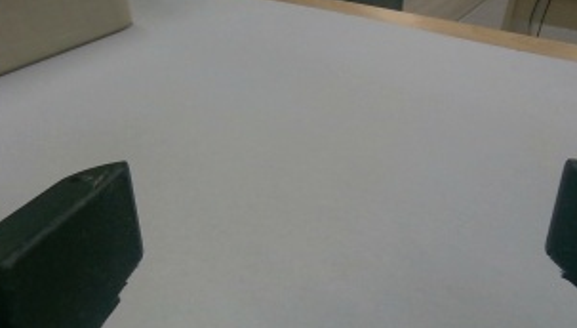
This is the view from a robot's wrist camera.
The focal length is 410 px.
Operator: How far is the tray near (6, 21) from where the picture was taken? Report lengths in cm. No need to be exact.
Robot: 41cm
Operator: Find the depth of the surface at (338, 323). Report lengths in cm. No need to be exact.
Robot: 18cm
Operator: Let me check the distance from the surface at (515, 96) to the tray near (6, 21). Report lengths in cm. No need to be exact.
Robot: 46cm
Operator: Which would the camera see as farther away: the surface at (40, 174) or the surface at (315, 96)?
Robot: the surface at (315, 96)
Operator: The surface at (509, 42) to the surface at (338, 323), how far? Report lengths in cm. No need to be exact.
Robot: 42cm
Operator: Less than 20cm from the camera: is that where the surface at (221, 23) is?
Robot: nope
